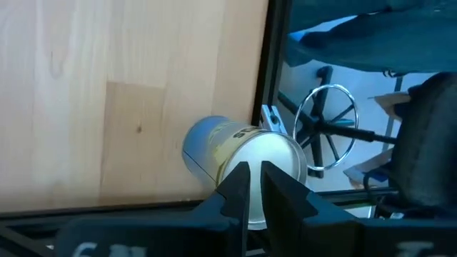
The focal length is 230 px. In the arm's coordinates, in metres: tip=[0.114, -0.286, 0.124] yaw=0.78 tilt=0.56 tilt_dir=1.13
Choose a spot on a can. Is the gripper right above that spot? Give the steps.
Can: at (224, 142)
Spot straight below the gripper: (172, 132)
Gap right in the image: about 0.013 m
Gap up in the image: about 0.002 m
Image right, in the arm's axes = (cos(yaw), sin(yaw)) = (cos(0.78), sin(0.78)) = (0.711, 0.703)
Image up, in the arm's axes = (-sin(yaw), cos(yaw)) = (-0.703, 0.711)
Move = gap right * image right + gap up * image up = 0.013 * (0.711, 0.703) + 0.002 * (-0.703, 0.711) = (0.008, 0.011) m
New position = tip + move = (0.114, -0.286) + (0.008, 0.011) = (0.122, -0.275) m
Distance to move = sqrt(0.008^2 + 0.011^2) = 0.014 m
Lined up (within 0.02 m)? 0.014 < 0.02, so yes
